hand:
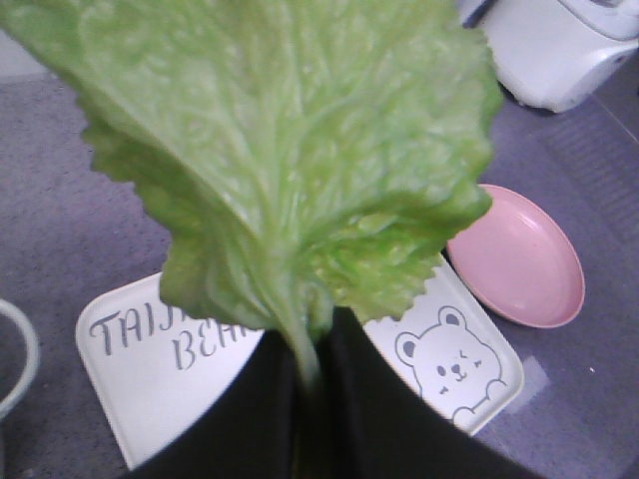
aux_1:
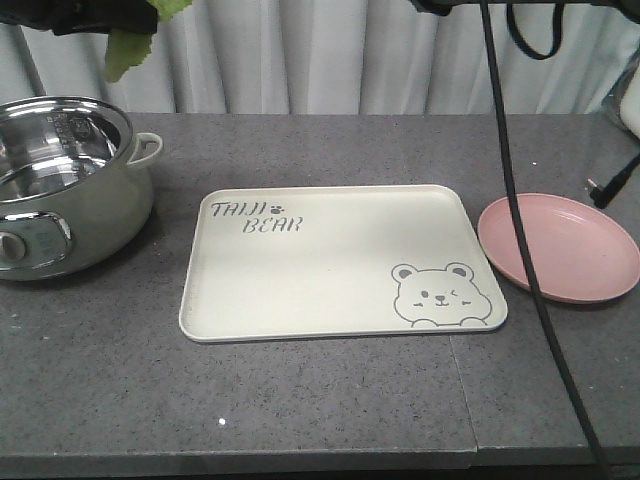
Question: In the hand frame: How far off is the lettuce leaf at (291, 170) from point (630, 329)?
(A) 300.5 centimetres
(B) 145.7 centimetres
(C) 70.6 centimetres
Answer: C

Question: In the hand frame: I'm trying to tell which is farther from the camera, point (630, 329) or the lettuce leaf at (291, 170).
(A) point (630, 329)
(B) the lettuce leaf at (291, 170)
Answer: A

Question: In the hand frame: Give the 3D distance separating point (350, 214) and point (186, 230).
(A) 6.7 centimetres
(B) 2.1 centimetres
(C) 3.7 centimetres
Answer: C

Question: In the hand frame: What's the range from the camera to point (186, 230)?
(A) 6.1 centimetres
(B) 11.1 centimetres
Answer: B

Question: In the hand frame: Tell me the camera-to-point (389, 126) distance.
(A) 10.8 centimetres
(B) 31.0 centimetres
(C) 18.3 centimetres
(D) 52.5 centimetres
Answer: A

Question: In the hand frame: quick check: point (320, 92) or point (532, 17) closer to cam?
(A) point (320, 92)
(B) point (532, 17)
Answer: A

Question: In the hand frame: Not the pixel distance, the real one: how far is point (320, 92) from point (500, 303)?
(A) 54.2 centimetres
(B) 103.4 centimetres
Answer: A

